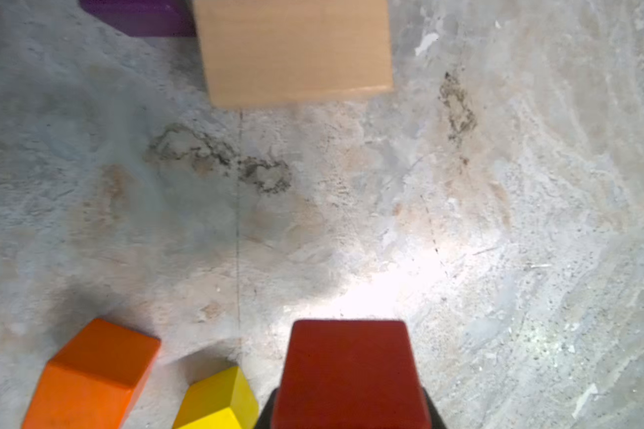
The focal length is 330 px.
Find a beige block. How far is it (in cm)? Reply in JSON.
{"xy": [287, 44], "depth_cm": 10.7}
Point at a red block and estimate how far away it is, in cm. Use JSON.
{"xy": [349, 412], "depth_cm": 6.7}
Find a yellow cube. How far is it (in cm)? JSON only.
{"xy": [218, 414], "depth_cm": 13.0}
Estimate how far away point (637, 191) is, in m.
0.166
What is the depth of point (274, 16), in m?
0.105
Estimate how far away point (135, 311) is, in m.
0.141
